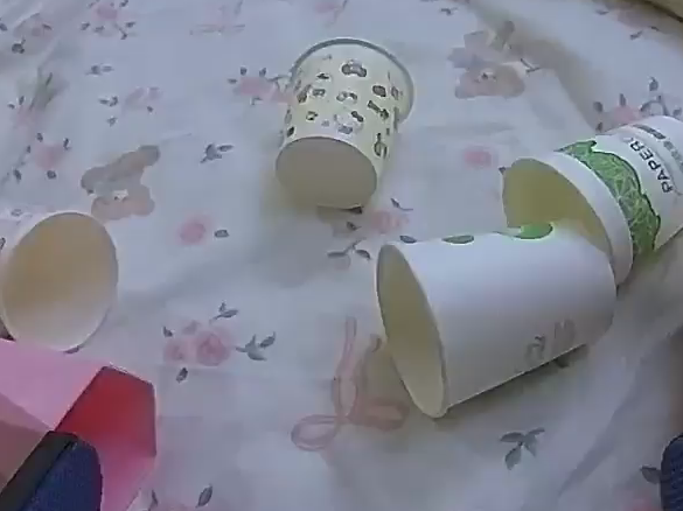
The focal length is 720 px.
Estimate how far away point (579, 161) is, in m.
0.295
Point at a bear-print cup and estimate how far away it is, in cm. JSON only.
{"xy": [345, 127], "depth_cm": 35.0}
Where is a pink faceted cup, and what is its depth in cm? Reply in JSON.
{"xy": [34, 398], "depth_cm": 24.8}
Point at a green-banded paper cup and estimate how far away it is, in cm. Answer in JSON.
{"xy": [615, 191], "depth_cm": 28.7}
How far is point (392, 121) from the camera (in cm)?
38.3
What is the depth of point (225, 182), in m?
0.411
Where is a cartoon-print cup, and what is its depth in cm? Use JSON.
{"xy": [43, 270], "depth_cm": 31.5}
